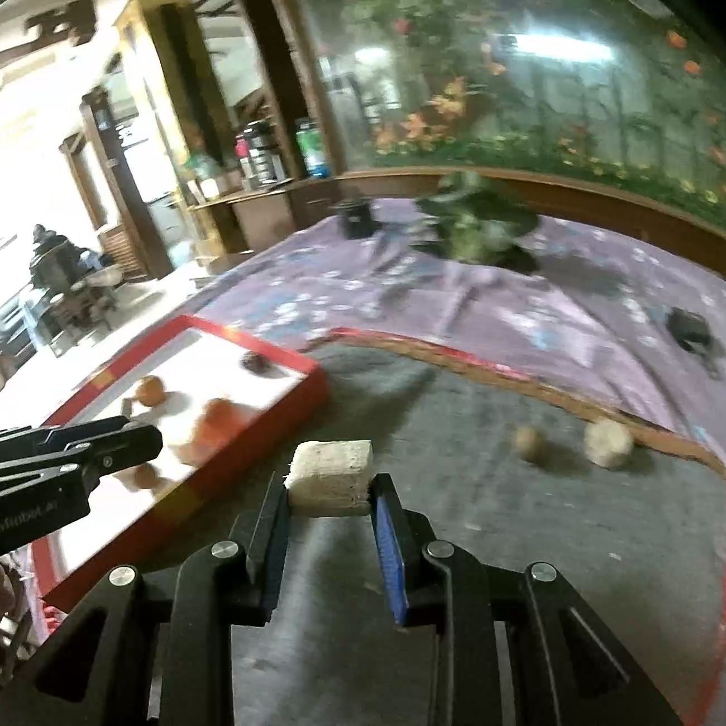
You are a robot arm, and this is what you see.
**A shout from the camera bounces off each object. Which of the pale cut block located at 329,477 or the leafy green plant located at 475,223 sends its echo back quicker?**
the pale cut block

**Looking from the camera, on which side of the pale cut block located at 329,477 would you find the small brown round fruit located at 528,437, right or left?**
right

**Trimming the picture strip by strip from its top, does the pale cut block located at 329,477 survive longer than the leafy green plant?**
yes

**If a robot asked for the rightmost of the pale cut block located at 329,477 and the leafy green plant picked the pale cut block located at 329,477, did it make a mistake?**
yes

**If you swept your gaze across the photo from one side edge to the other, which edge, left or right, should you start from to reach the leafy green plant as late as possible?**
left

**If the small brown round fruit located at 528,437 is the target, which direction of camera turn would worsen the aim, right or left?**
left

